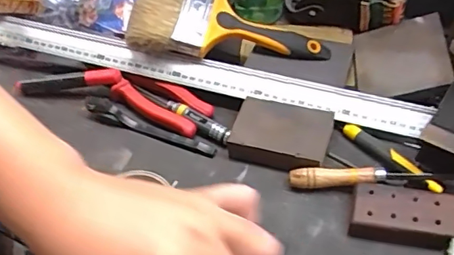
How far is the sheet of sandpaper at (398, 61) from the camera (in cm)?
56.8
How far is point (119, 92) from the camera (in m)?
0.574
